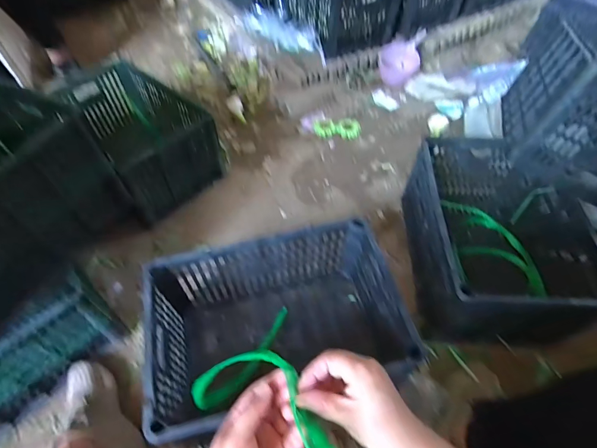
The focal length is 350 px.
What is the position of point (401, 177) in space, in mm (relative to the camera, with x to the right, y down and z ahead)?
(334, -151, 1124)

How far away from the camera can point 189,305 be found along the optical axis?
824 millimetres

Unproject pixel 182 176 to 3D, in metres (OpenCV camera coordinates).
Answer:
(-0.324, -0.132, 0.972)

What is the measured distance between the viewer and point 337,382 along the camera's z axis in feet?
1.084

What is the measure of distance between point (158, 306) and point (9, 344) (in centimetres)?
23.4

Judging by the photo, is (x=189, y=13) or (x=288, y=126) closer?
(x=288, y=126)

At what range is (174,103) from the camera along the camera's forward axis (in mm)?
1041

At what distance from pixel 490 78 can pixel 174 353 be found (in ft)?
4.920

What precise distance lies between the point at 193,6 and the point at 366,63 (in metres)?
1.160

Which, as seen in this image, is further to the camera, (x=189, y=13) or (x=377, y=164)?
(x=189, y=13)

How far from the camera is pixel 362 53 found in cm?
144.6

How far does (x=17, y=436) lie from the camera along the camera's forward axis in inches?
27.54

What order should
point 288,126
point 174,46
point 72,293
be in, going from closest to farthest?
point 72,293 < point 288,126 < point 174,46

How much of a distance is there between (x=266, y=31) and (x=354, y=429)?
5.014ft

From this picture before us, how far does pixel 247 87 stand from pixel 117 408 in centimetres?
124.8

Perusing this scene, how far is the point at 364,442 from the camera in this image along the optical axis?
12.04 inches

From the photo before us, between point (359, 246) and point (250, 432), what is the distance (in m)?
0.506

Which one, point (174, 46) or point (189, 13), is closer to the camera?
point (174, 46)

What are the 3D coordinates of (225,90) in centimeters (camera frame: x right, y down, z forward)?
(-30.6, -55.9, 146.2)

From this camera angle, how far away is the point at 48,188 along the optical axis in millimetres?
575

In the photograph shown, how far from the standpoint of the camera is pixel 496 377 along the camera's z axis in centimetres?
73.6

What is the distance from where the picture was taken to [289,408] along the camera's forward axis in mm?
304

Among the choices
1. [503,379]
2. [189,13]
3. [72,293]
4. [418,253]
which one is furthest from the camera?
[189,13]
